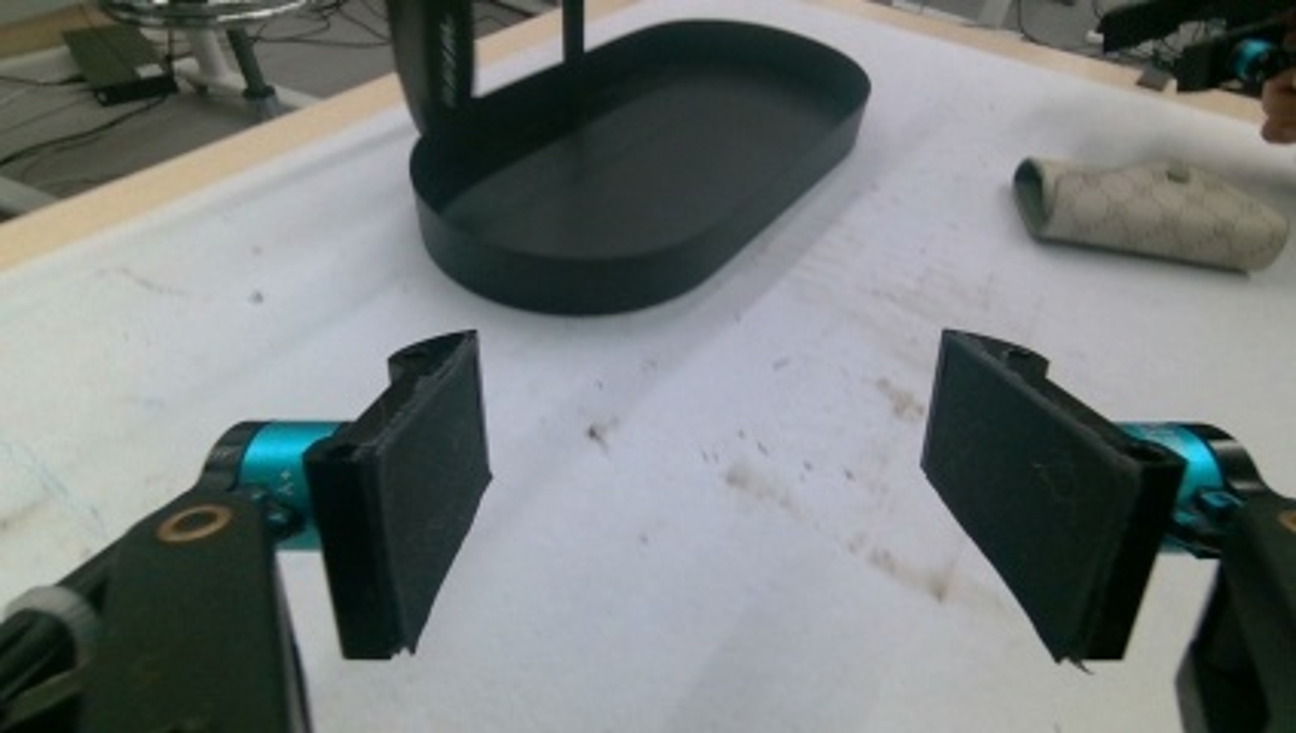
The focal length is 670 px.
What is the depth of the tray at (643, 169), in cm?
34.9
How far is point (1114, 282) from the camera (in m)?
0.321
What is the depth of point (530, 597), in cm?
19.1
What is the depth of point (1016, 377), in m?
0.087
